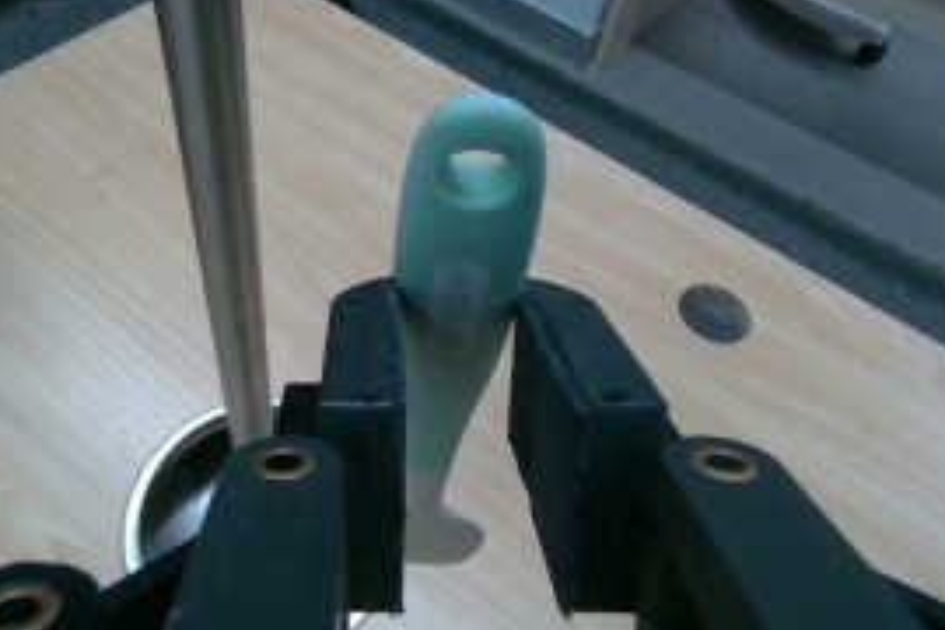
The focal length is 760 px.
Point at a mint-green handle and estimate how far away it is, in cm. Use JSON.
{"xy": [488, 236], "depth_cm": 9.5}
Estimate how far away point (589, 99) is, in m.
1.599
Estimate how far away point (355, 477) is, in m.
0.077
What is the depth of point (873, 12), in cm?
125.9
